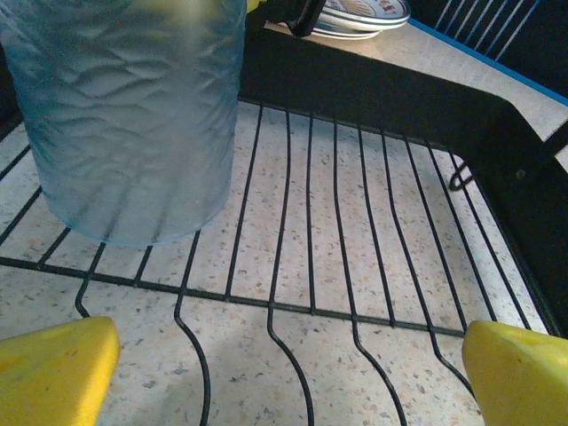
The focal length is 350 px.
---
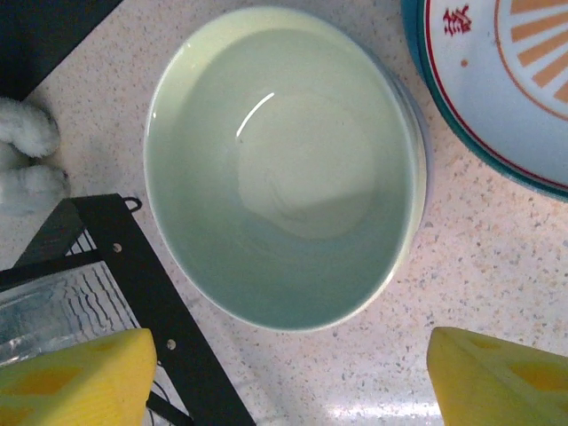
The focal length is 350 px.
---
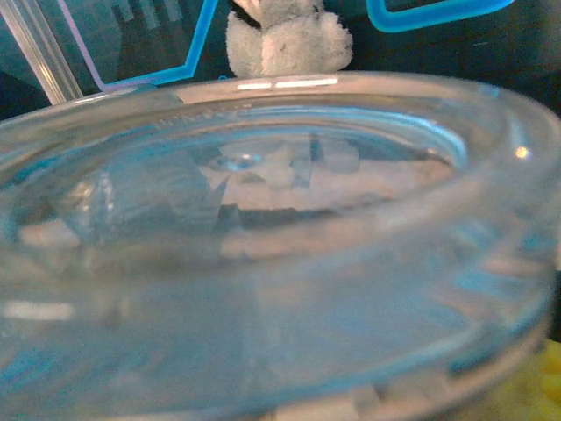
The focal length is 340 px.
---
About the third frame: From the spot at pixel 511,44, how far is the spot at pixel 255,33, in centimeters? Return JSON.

{"value_cm": 22.4}

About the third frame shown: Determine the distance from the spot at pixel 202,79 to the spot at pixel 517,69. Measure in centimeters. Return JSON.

{"value_cm": 36.8}

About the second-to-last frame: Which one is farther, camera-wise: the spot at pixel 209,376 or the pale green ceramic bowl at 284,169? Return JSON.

{"value": "spot at pixel 209,376"}

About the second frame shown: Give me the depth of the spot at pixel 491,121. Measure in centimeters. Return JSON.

{"value_cm": 17.7}

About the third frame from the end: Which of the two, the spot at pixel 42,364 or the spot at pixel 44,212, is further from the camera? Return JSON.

{"value": "spot at pixel 44,212"}

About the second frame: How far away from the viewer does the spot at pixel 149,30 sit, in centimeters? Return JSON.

{"value_cm": 31.4}

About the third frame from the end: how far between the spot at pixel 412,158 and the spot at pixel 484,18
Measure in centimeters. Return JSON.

{"value_cm": 40.0}

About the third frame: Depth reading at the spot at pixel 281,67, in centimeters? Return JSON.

{"value_cm": 29.7}

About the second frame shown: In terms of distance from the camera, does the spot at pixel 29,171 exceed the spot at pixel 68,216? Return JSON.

{"value": true}

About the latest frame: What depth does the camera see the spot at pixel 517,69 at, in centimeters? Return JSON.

{"value_cm": 30.5}

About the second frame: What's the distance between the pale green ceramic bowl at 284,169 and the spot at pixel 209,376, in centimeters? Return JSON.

{"value_cm": 18.5}

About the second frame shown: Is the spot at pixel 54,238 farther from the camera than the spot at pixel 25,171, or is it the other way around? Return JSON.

{"value": "spot at pixel 25,171"}

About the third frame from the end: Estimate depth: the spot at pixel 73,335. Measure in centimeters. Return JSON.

{"value_cm": 8.0}

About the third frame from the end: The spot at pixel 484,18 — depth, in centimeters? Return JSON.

{"value_cm": 51.9}

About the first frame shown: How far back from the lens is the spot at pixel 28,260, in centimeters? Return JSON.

{"value_cm": 15.3}

